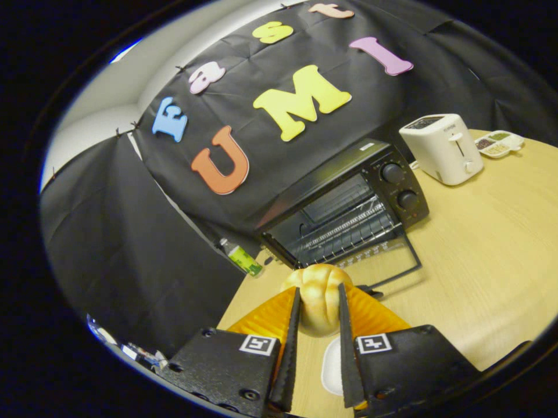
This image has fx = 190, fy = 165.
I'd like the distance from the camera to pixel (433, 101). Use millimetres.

439

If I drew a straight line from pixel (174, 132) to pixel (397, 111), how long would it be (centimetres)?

108

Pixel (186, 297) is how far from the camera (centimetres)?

71

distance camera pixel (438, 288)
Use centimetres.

16

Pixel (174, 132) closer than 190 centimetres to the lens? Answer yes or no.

yes

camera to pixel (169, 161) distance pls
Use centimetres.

91

